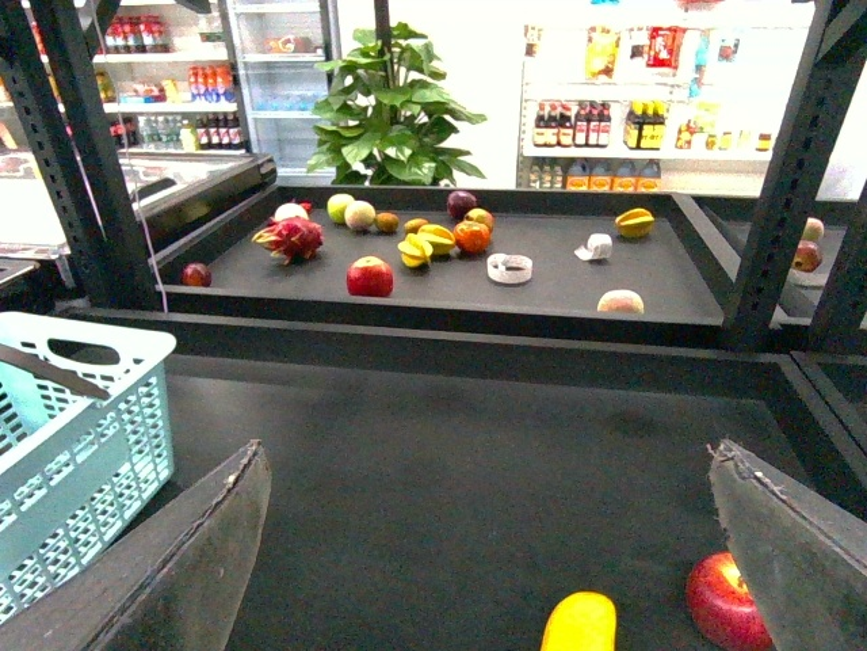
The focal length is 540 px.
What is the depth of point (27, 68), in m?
0.758
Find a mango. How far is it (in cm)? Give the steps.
Location: (581, 623)
Opposite edges: (547, 620), (617, 620)
Span in pixels = 617 - 547 = 70 px
Physical span ≈ 6.0 cm
Depth = focal length × physical span / span in pixels = 540 × 6.0 / 70 = 46.3 cm
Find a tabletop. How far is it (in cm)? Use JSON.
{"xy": [447, 490], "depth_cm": 65.5}
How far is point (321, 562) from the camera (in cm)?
57.2
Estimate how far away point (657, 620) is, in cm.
50.8
